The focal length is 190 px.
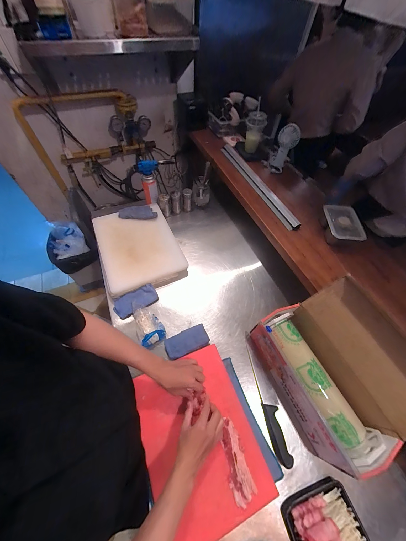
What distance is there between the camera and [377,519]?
45.4 centimetres

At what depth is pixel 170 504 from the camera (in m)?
0.360

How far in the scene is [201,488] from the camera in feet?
1.526

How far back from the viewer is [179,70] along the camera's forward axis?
35.02 inches

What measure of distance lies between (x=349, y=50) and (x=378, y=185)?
2.125 ft

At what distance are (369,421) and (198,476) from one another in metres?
0.443

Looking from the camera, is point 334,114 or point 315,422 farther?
point 334,114

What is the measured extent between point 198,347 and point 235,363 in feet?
0.432

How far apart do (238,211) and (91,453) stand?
3.554ft

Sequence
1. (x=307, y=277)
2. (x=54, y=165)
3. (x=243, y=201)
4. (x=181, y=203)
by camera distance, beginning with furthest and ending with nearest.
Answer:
(x=54, y=165) > (x=181, y=203) > (x=243, y=201) > (x=307, y=277)

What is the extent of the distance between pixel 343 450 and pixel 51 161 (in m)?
1.643

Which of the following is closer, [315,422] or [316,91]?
[315,422]

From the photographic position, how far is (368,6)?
0.408m

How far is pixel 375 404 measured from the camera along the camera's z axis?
467mm

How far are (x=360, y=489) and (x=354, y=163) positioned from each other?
1123 mm

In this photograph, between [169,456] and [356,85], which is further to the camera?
[356,85]

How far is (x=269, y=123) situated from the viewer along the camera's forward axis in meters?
1.438

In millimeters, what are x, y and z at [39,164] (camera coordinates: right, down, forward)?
(-890, -575, 1060)

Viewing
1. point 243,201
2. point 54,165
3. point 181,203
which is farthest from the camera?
point 54,165

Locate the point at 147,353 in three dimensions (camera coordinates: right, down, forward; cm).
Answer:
(-14.3, 21.4, 50.1)

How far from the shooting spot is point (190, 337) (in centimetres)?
65.7

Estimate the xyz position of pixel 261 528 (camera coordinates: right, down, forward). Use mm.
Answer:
(136, 601, 450)

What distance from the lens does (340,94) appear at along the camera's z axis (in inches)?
40.83
